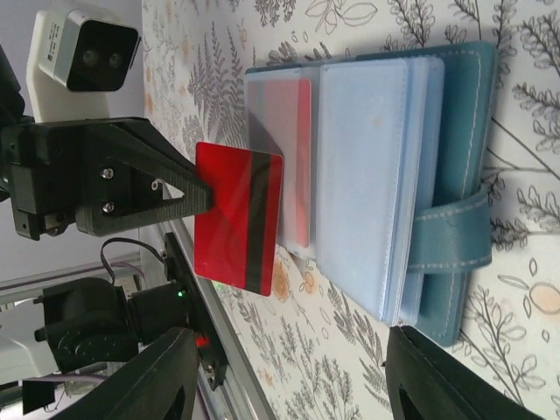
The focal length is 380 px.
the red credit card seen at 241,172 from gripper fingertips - 126 mm
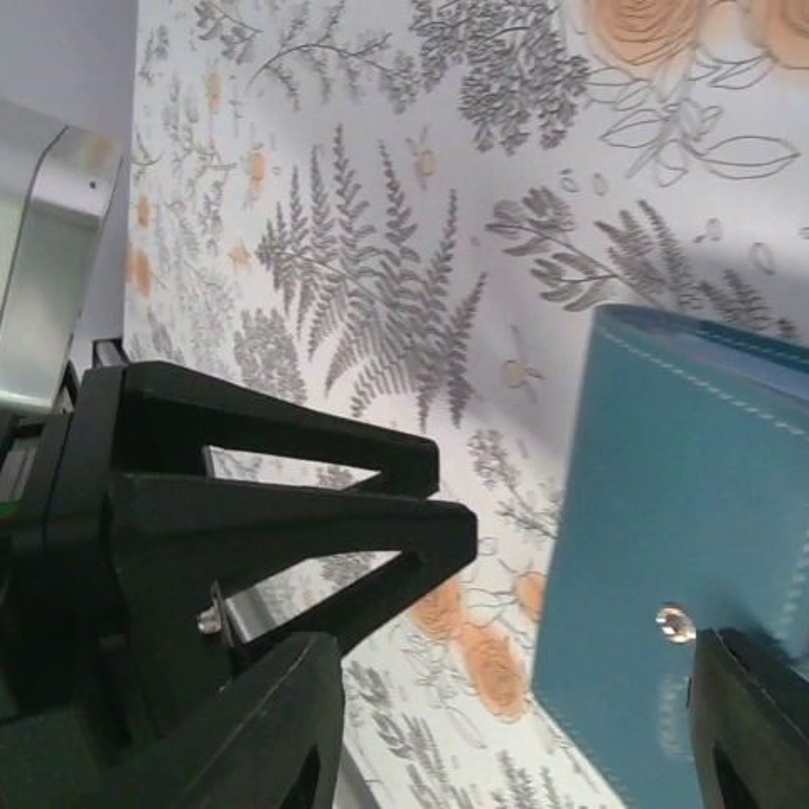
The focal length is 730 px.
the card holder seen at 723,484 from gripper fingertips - 55 mm
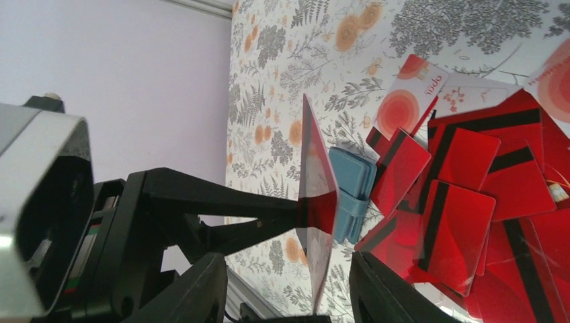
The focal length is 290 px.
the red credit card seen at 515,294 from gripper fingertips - 212 mm
